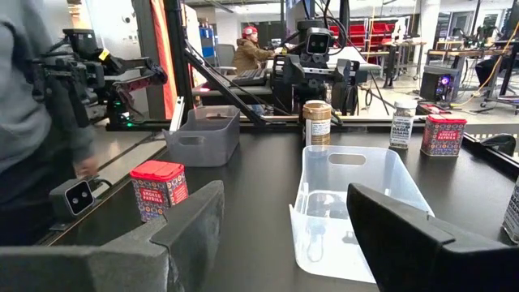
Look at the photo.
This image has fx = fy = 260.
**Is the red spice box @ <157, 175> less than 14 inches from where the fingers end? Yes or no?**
Yes.

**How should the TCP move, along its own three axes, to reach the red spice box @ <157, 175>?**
5.8 inches to the left / 3.9 inches down / 8.4 inches forward.

